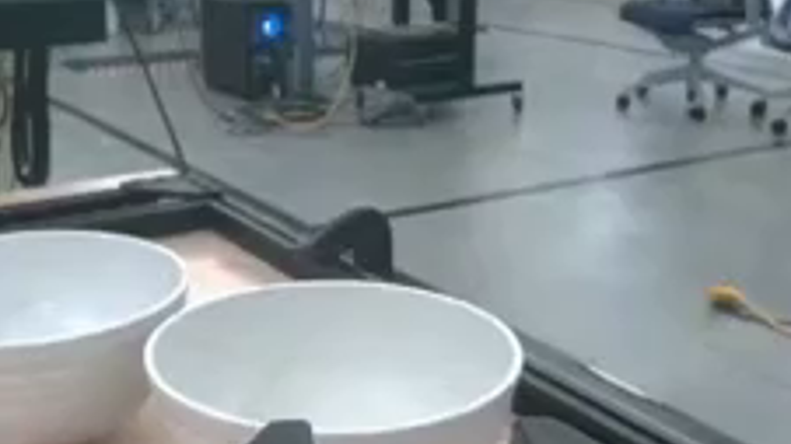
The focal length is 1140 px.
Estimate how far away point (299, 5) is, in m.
4.376
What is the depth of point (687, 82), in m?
4.853
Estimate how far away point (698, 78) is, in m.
4.766
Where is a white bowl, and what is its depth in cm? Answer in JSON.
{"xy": [379, 361], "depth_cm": 51.4}
